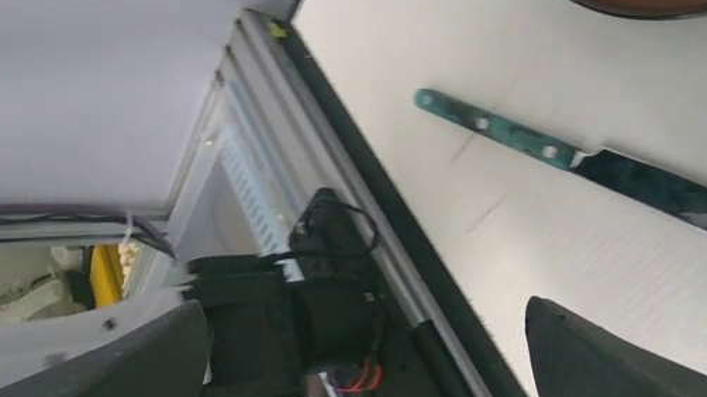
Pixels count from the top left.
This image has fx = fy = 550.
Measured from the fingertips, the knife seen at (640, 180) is 0.16 metres away.
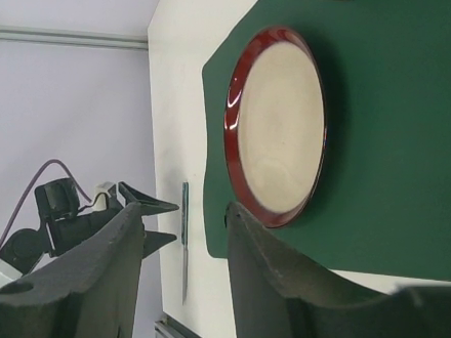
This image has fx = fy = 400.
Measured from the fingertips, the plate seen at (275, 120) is 0.28 metres away.
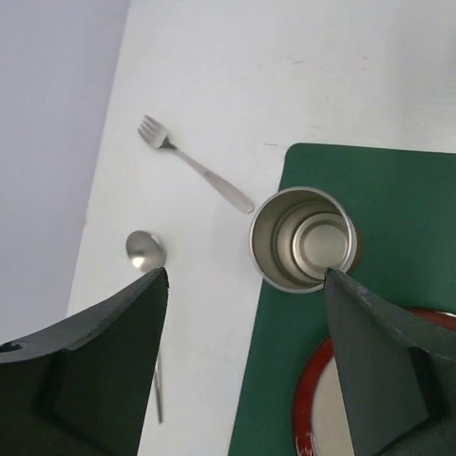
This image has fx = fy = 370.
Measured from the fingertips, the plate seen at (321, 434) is 0.24 metres away.
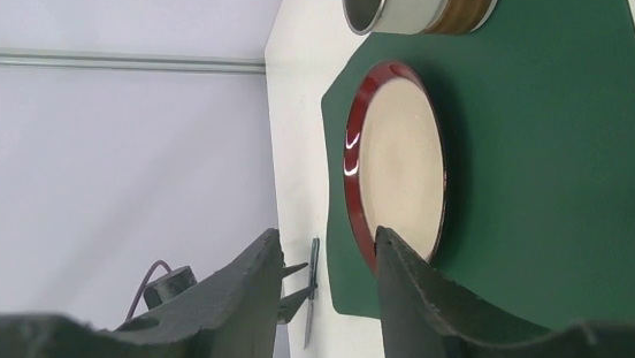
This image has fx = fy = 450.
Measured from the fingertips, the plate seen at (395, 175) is 0.27 metres away.
